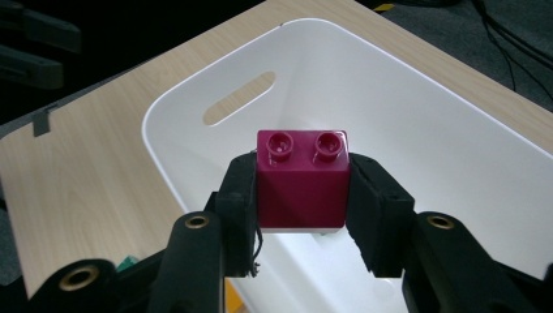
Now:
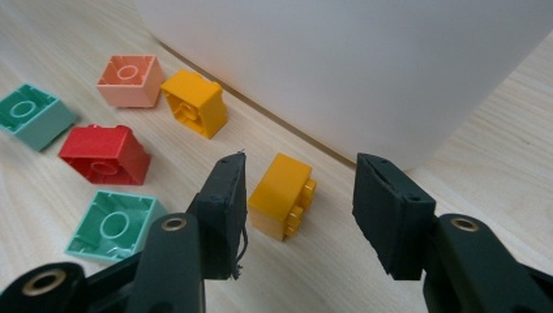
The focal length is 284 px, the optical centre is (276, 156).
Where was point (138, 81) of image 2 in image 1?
hidden
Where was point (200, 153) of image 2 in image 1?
out of view
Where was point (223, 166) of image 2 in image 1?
on the gripper
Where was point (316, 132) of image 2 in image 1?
out of view
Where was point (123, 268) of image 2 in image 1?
on the gripper
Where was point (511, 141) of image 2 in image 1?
out of view
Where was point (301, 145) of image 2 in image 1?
out of view
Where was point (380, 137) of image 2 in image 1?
out of view
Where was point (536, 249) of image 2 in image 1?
out of view
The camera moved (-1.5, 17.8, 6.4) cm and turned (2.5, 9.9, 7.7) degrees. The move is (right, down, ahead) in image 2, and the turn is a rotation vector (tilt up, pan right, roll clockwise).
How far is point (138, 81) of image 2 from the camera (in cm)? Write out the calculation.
In image 1: hidden, so can't triangulate
Estimated depth ~ 19.1 cm
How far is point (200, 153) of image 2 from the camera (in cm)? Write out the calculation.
In image 1: out of view, so can't triangulate
Estimated depth ~ 17.9 cm
